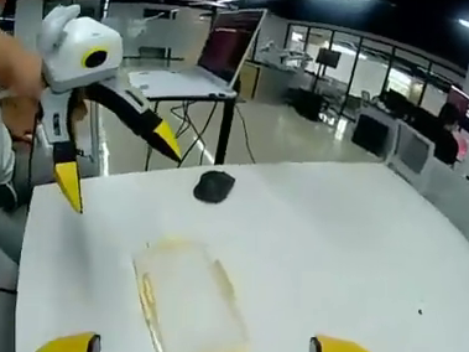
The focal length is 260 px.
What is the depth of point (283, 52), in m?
4.225
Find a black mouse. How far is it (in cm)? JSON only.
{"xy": [214, 186], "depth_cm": 48.7}
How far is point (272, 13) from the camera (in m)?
4.428
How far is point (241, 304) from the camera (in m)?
0.318
